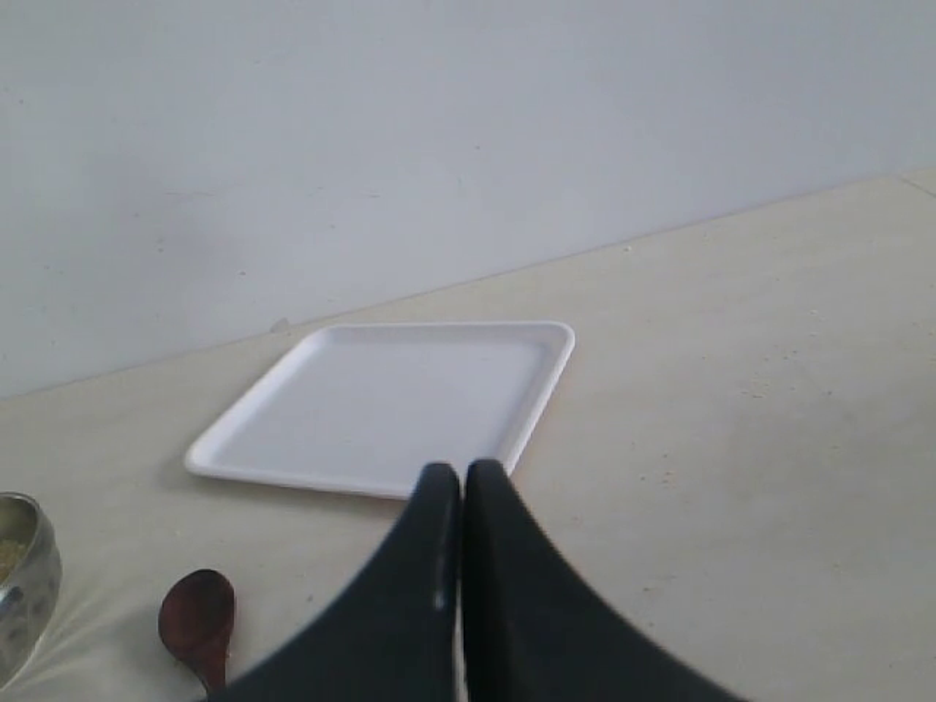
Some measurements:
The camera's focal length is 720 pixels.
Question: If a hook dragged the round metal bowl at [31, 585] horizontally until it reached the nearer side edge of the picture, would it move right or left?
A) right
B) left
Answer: B) left

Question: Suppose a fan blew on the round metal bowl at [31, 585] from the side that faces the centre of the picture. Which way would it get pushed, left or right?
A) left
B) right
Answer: A) left

